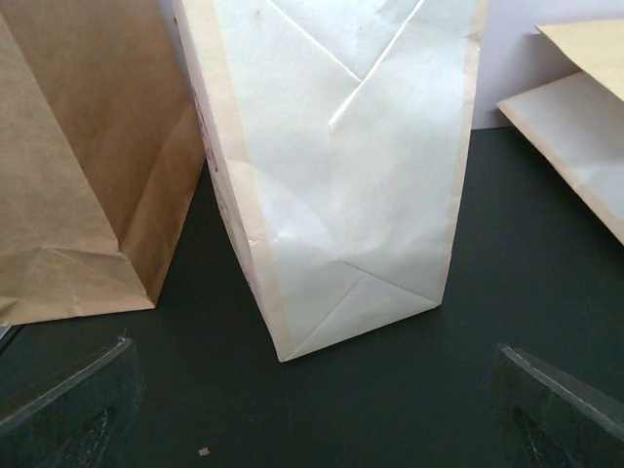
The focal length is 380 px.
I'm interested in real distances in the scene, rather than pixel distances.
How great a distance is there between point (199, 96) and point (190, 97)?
1.038 feet

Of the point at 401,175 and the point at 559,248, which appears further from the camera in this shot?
the point at 559,248

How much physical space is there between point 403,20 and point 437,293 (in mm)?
158

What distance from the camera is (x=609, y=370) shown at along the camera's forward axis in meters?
0.201

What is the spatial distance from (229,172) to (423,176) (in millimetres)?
89

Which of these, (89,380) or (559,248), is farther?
(559,248)

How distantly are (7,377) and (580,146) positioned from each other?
471 mm

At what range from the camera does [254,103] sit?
13.6 centimetres

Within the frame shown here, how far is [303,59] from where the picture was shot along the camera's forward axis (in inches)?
5.21

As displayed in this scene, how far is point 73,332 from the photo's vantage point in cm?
26.9

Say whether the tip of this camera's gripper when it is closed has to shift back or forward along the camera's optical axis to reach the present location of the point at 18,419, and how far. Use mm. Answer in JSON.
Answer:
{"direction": "back", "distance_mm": 37}

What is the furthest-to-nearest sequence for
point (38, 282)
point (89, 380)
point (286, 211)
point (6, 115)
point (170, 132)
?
point (170, 132), point (38, 282), point (6, 115), point (286, 211), point (89, 380)

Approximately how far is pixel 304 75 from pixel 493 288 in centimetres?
19.5

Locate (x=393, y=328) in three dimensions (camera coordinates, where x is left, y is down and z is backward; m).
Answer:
(-0.050, 0.057, -0.239)

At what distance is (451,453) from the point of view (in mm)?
180

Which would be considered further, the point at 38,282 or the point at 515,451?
the point at 38,282

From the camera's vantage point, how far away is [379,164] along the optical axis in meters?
0.166

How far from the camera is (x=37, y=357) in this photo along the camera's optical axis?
25.6 centimetres

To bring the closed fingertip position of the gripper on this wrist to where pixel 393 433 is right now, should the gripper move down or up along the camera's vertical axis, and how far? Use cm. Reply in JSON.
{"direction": "down", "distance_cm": 6.6}

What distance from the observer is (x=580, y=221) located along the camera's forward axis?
0.294 m

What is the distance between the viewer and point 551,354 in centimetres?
21.2

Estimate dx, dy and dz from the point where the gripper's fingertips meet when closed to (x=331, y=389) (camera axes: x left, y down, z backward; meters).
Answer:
(-0.010, 0.052, -0.117)

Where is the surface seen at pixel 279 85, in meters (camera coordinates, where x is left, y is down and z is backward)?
(0.012, -0.054, -0.135)

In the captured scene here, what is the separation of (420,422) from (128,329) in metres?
0.200

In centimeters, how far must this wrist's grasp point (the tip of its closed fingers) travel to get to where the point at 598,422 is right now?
5.7

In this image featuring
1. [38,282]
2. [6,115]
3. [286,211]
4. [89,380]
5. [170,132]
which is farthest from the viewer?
[170,132]

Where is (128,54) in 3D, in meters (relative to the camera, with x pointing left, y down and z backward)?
(0.136, -0.134, -0.278)
